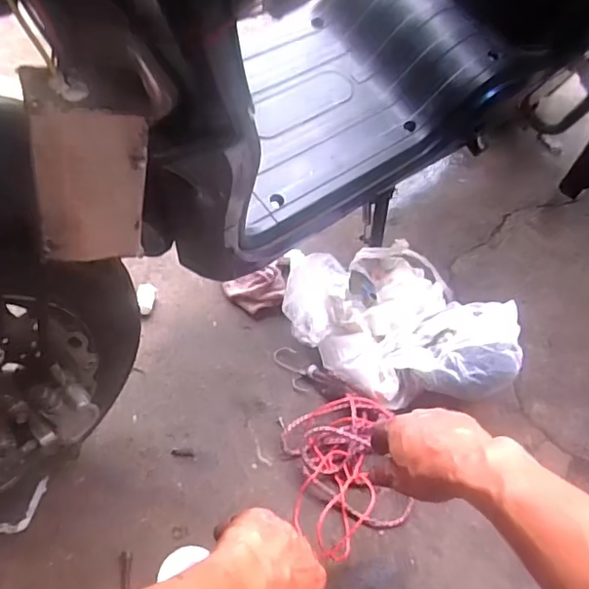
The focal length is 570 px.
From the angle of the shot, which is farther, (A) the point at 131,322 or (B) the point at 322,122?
(B) the point at 322,122

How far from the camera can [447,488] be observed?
1.337 ft

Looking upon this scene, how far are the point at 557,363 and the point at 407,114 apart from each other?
41.2 cm

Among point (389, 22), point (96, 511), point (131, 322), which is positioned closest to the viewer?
point (131, 322)

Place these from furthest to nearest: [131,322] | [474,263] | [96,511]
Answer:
1. [474,263]
2. [96,511]
3. [131,322]

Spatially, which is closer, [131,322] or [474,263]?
[131,322]

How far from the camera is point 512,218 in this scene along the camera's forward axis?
38.90 inches

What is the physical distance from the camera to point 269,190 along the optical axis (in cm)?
59.0

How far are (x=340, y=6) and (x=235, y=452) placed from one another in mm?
561

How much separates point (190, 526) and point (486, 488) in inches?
14.43

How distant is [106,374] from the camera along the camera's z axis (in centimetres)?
57.7

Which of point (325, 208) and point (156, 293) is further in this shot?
point (156, 293)

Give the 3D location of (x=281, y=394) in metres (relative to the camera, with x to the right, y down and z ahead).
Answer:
(-0.017, 0.129, 0.735)

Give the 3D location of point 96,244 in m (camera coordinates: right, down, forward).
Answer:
(-0.104, -0.026, 0.296)

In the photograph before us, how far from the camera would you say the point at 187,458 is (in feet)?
2.197

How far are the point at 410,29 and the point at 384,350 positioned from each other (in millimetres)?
394

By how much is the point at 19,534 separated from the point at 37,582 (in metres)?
0.052

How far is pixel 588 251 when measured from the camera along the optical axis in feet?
3.146

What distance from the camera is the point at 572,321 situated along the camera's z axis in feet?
2.786

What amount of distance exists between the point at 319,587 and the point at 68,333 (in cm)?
28.8

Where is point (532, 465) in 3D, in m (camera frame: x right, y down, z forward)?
(0.158, 0.113, 0.376)

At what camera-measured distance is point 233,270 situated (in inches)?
22.11

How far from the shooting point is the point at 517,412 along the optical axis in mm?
745
